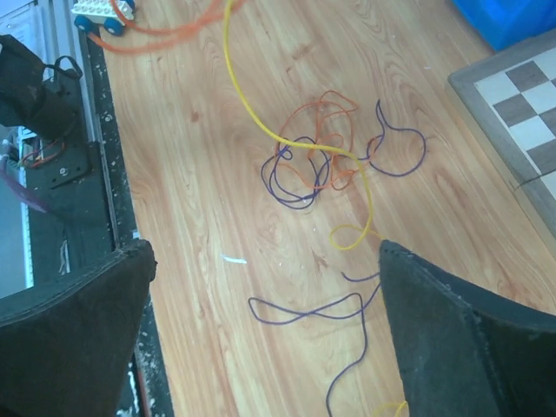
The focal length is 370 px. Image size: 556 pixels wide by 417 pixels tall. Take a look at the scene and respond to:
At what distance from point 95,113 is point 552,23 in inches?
23.53

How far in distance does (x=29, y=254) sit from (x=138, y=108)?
0.249 m

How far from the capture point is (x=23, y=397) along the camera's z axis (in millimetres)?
75

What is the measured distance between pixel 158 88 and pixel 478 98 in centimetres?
42.0

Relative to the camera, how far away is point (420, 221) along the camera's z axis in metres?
0.394

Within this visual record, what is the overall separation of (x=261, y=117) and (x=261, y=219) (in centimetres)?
13.8

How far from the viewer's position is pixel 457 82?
15.97 inches

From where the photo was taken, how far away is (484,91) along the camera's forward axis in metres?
0.395

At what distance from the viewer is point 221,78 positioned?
520 millimetres

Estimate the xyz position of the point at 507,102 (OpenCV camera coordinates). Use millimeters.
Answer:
(240, -111, 385)

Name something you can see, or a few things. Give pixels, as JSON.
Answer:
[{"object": "yellow cable", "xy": [261, 122]}, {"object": "dark purple strand", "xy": [304, 313]}]

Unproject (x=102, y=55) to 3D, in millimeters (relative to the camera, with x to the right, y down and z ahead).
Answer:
(-283, -248, 597)

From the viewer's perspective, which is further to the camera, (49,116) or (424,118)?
(49,116)

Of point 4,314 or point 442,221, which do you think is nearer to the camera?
point 4,314

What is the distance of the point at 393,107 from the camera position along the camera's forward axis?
443 millimetres

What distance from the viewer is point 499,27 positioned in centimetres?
38.6

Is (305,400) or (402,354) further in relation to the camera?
(305,400)

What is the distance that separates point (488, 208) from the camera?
381 millimetres
